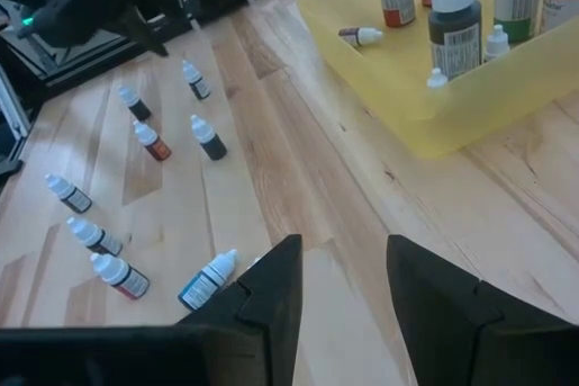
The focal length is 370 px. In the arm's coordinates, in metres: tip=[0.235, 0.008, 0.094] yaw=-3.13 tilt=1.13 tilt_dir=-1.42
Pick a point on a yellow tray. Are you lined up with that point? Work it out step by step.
Yellow tray: pixel (440, 119)
Where the gripper would land if it went straight down: (395, 364)
Offset right in the image ≈ 0.056 m
Offset up in the image ≈ 0.135 m
Image right, in the arm's axes = (cos(yaw), sin(yaw)) = (cos(-3.13), sin(-3.13)) = (-1.000, -0.012)
Image up, in the arm's axes = (-sin(yaw), cos(yaw)) = (0.012, -1.000)
Move = offset right × image right + offset up × image up = 0.056 × (-1.000, -0.012) + 0.135 × (0.012, -1.000) = (-0.054, -0.136) m
New position = tip + move = (0.235, 0.008) + (-0.054, -0.136) = (0.181, -0.128) m
Length of the move = √((-0.054)² + (-0.136)²) = 0.146 m
Lined up (within 0.02 m)? 0.146 ≥ 0.02, so no
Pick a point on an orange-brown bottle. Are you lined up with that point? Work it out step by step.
Orange-brown bottle: pixel (150, 140)
Where the gripper would land if it went straight down: (395, 364)
Offset right in the image ≈ -0.213 m
Offset up in the image ≈ 0.229 m
Image right, in the arm's axes = (cos(yaw), sin(yaw)) = (cos(-3.13), sin(-3.13)) = (-1.000, -0.012)
Image up, in the arm's axes = (-sin(yaw), cos(yaw)) = (0.012, -1.000)
Move = offset right × image right + offset up × image up = -0.213 × (-1.000, -0.012) + 0.229 × (0.012, -1.000) = (0.216, -0.226) m
New position = tip + move = (0.235, 0.008) + (0.216, -0.226) = (0.451, -0.218) m
Length of the move = √(0.216² + (-0.226)²) = 0.313 m
Lined up (within 0.02 m)? 0.313 ≥ 0.02, so no
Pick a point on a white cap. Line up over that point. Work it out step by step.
White cap: pixel (497, 38)
Where the gripper would land if it went straight down: (395, 364)
Offset right in the image ≈ 0.114 m
Offset up in the image ≈ 0.205 m
Image right, in the arm's axes = (cos(yaw), sin(yaw)) = (cos(-3.13), sin(-3.13)) = (-1.000, -0.012)
Image up, in the arm's axes = (-sin(yaw), cos(yaw)) = (0.012, -1.000)
Move = offset right × image right + offset up × image up = 0.114 × (-1.000, -0.012) + 0.205 × (0.012, -1.000) = (-0.112, -0.206) m
New position = tip + move = (0.235, 0.008) + (-0.112, -0.206) = (0.123, -0.198) m
Length of the move = √((-0.112)² + (-0.206)²) = 0.234 m
Lined up before the move (within 0.02 m)? 0.234 ≥ 0.02, so no
